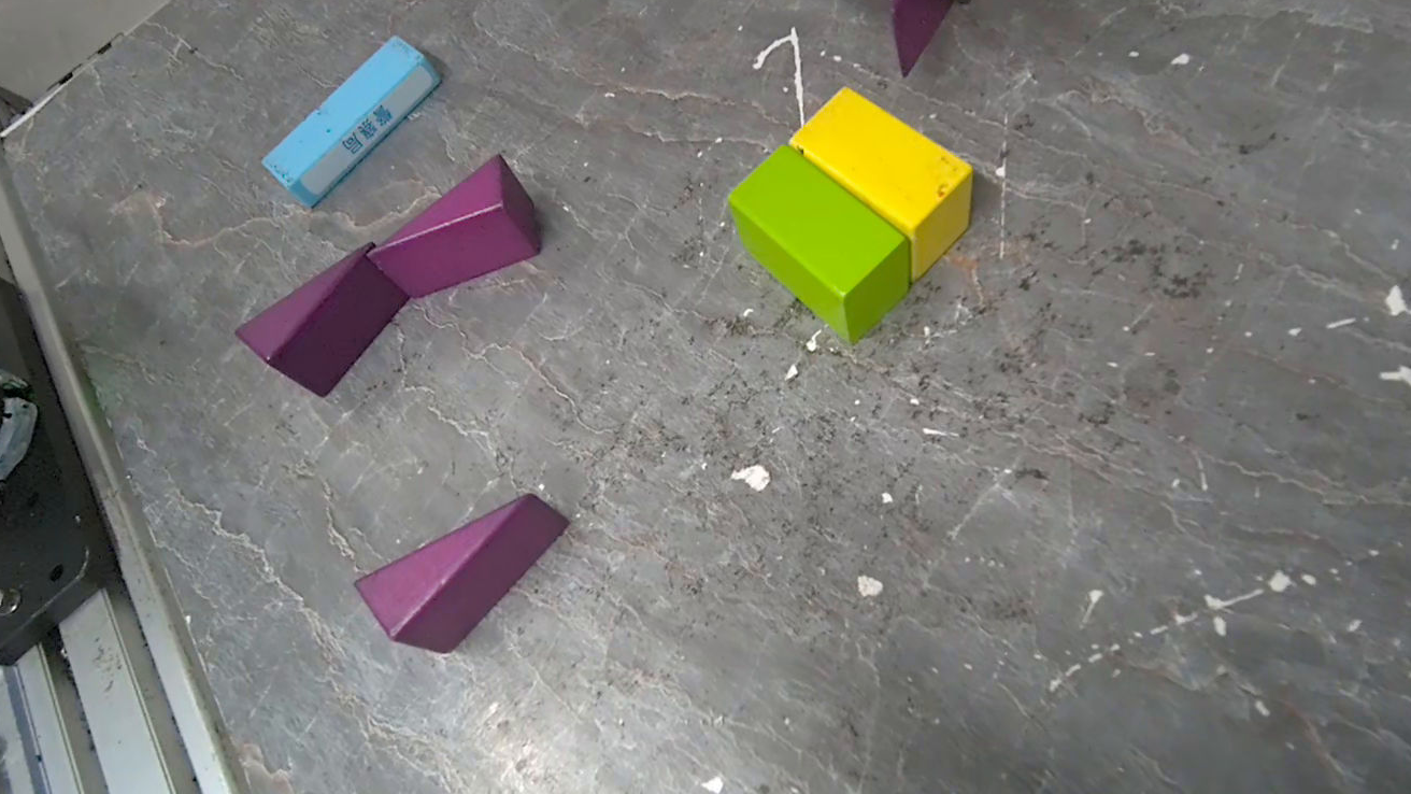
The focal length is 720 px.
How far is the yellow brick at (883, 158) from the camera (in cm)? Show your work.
Actual size: about 6.4 cm
Edge pixels: (829, 101), (958, 238)
Apparent size = sqrt((958 - 829)^2 + (238 - 101)^2) = 188 px
Depth = focal length * actual size / apparent size = 720 * 6.4 / 188 = 24.5 cm
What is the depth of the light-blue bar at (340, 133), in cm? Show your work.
Actual size: about 8.6 cm
Edge pixels: (284, 187), (423, 53)
Apparent size = sqrt((423 - 284)^2 + (187 - 53)^2) = 193 px
Depth = focal length * actual size / apparent size = 720 * 8.6 / 193 = 32.1 cm
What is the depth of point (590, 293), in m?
0.287
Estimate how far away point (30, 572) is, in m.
0.280
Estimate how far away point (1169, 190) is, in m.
0.252
